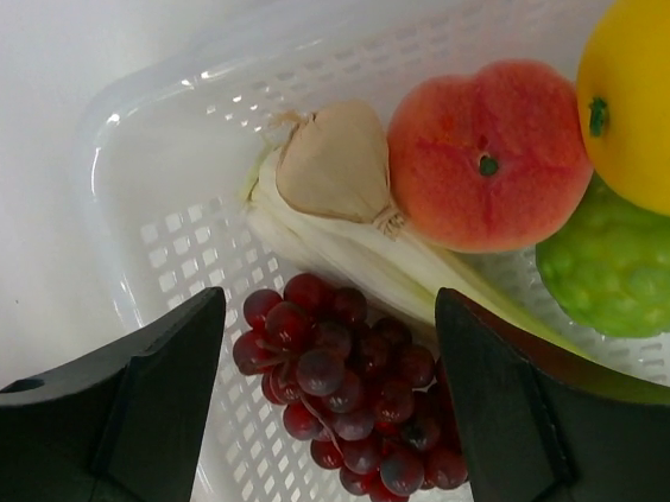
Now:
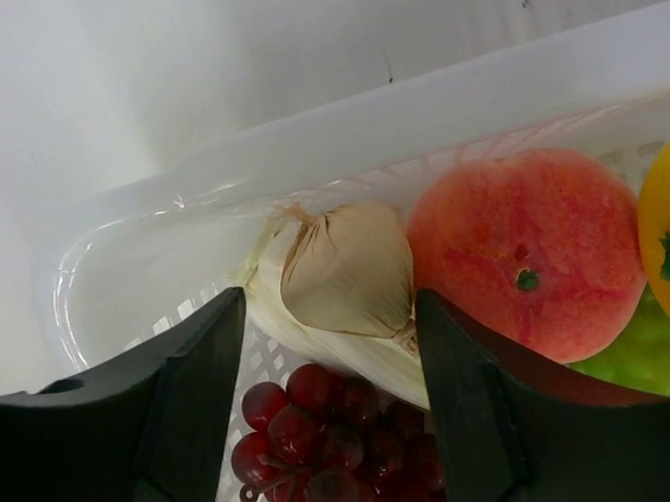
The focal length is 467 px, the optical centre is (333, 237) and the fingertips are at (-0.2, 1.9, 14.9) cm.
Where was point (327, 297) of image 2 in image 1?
[314, 180]
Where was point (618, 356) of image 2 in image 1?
[574, 240]
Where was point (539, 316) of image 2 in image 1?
[499, 196]
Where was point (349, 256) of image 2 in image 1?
[333, 139]
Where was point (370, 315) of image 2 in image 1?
[351, 193]
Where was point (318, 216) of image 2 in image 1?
[308, 115]
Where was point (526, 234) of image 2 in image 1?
[486, 124]
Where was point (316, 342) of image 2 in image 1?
[309, 247]
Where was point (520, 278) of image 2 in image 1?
[482, 163]
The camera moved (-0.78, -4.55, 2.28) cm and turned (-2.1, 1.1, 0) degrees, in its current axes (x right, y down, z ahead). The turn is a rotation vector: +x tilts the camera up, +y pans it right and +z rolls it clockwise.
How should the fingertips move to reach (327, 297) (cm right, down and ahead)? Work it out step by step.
Match in image 1: (314, 180)
Lens distortion: small
Corrected for the turn = (314, 180) rotated by (2.1, -1.1, 0) degrees = (305, 162)
Parallax in y = 162 - 297 = -135 px
Pixels from centre = 162 - 237 = -75 px
Depth = (focal length · move down - pixels from centre · move ahead) / parallax = (467 · (-4.55) - (-75) · 2.28) / (-135) = (-2124.85 - (-171)) / (-135) = -1953.85 / (-135) = 14.5 cm
Right of the camera = (x - centre x) · depth / focal length = (327 - 333) · 14.5 / 467 = -0.2 cm
Down from the camera = (y - centre y) · depth / focal length = (297 - 237) · 14.5 / 467 = 1.9 cm
From the fingertips = (right, down, depth) - fingertips = (-0.2, 1.9, 14.5) - (-0.2, 1.9, 14.9) = (0.0, 0.0, -0.4) cm
If I closed now, would that point be between the fingertips? yes
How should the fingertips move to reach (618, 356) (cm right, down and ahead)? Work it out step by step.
Match in image 1: (574, 240)
Lens distortion: small
Corrected for the turn = (574, 240) rotated by (2.1, -1.1, 0) degrees = (563, 223)
Parallax in y = 223 - 356 = -133 px
Pixels from centre = 223 - 237 = -14 px
Depth = (focal length · move down - pixels from centre · move ahead) / parallax = (467 · (-4.55) - (-14) · 2.28) / (-133) = (-2124.85 - (-31.92)) / (-133) = -2092.93 / (-133) = 15.7 cm
Right of the camera ≈ 9.7 cm
Down from the camera ≈ 4.1 cm
From the fingertips = (right, down, depth) - fingertips = (9.7, 4.1, 15.7) - (-0.2, 1.9, 14.9) = (9.9, 2.2, 0.8) cm
If I closed now, would that point be between the fingertips? no
